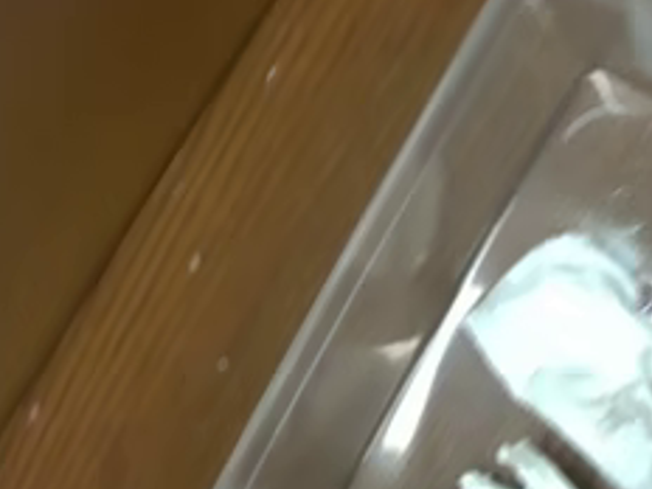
Q1. what depth is the surface at <397, 310> at
Answer in a sentence.
A1. It's roughly 410 millimeters from the lens.

Q2. Determine whether the surface at <254, 361> is positioned at a distance of less than 690 millimeters from the camera.
A2. Yes.

Q3. Quick one: the surface at <470, 172> or the surface at <111, 172>, which is farther out from the camera? Answer in a sentence.
A3. The surface at <111, 172> is further.

Q4. Camera-to-surface at <316, 251> range? Tell me briefly.
A4. Maybe 487 millimeters.

Q5. depth of the surface at <66, 68>
Tell me briefly.
A5. Maybe 456 millimeters.

